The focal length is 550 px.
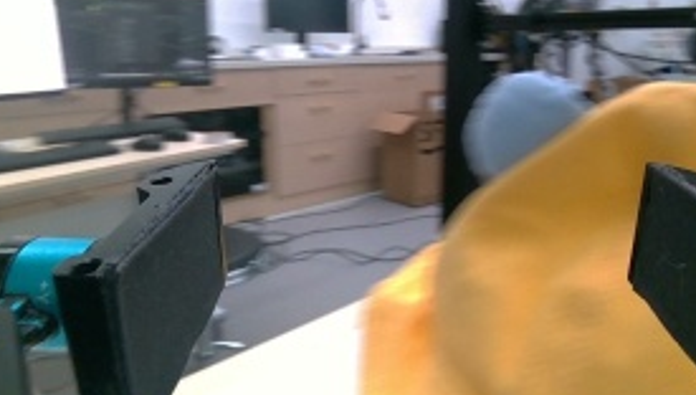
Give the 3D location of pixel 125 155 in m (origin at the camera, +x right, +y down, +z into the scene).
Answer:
(-0.591, -0.114, 1.481)

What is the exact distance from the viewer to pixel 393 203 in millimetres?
3199

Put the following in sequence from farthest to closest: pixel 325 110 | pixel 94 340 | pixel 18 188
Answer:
pixel 325 110, pixel 18 188, pixel 94 340

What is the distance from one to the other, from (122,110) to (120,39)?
0.27m

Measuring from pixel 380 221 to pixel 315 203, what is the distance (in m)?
0.44

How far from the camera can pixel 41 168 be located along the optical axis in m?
1.38

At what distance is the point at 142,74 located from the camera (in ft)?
5.77

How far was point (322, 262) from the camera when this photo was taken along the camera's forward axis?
241.1 centimetres

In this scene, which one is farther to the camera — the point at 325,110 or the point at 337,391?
the point at 325,110

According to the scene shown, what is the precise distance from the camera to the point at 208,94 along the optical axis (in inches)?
103.88

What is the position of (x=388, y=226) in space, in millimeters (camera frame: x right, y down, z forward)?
(213, 146, 2835)

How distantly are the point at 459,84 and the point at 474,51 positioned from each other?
95 mm

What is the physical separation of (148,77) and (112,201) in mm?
463

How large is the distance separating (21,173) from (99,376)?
4.782 feet

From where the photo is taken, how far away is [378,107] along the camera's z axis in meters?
3.27

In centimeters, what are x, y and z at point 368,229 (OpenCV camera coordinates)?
(10.8, 15.7, 281.0)

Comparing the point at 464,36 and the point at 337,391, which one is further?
the point at 464,36

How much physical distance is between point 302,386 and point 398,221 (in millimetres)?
2383

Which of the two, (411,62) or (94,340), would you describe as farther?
(411,62)

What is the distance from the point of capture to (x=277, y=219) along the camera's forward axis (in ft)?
9.73

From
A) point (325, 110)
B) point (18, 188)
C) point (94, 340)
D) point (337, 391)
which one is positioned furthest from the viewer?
point (325, 110)

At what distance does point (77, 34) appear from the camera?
1.63 meters

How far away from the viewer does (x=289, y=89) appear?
9.508 ft
